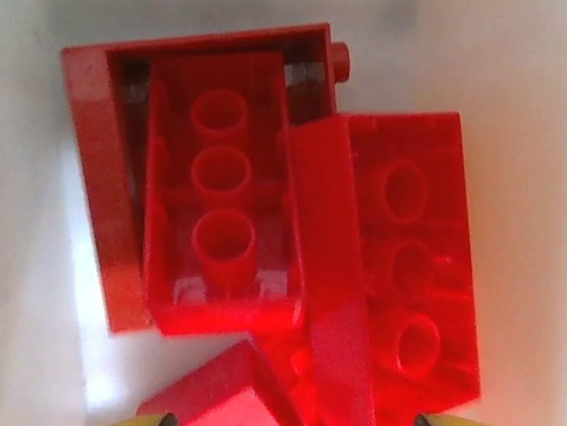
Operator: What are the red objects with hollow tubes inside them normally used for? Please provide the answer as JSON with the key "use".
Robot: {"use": "building toy structures by connecting pieces together"}
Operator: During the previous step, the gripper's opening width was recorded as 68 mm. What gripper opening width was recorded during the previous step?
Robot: The recorded gripper opening width was 68 mm.
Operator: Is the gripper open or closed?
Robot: The gripper appears to be open, as its two tips are spaced well apart at the bottom edge of the view.
Operator: Give me the depth of the white bin at (508, 180).
Robot: Roughly 4.0 inches.
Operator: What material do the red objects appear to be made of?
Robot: Hard, glossy plastic
Operator: What's the spatial distance between the spot at (26, 418) and the white bin at (508, 180)?
Robot: Roughly 4.3 inches.
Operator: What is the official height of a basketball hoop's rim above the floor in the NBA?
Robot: The rim of an NBA basketball hoop is 10 feet, or approximately 3.05 metres, above the floor.
